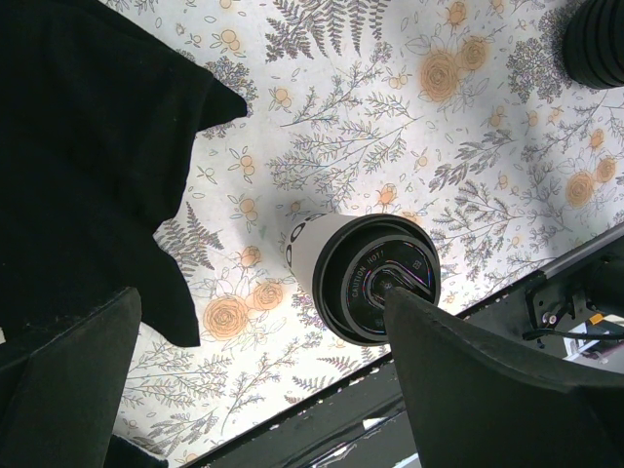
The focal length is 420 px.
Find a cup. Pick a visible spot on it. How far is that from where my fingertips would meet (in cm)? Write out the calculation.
Where the fingertips would meet: pixel (263, 291), depth ~ 14.9 cm
Cup: pixel (355, 257), depth ~ 25.1 cm
Forward = object depth - fingertip depth = 25.1 - 14.9 = 10.2 cm
Right of the fingertips ~ 5.3 cm
Down from the fingertips ~ -0.7 cm
Total distance = sqrt(forward**2 + right**2 + down**2) = sqrt(10.2**2 + 5.3**2 + (-0.7)**2) = 11.5 cm
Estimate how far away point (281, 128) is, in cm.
34.8
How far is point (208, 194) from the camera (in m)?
0.341
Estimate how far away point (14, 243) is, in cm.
26.4
